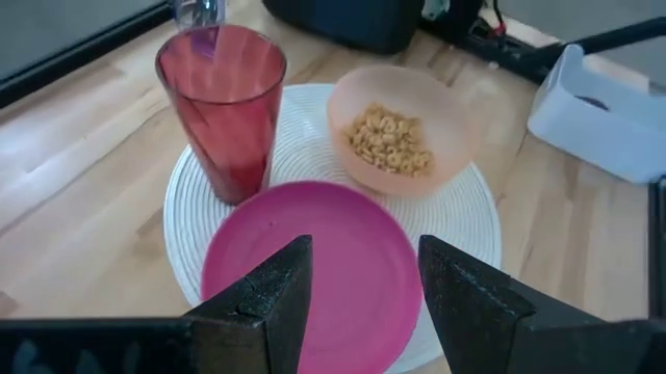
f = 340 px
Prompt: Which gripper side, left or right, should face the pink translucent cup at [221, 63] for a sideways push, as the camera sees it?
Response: Left

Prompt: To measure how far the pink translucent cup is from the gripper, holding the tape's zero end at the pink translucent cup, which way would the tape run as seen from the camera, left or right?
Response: Right

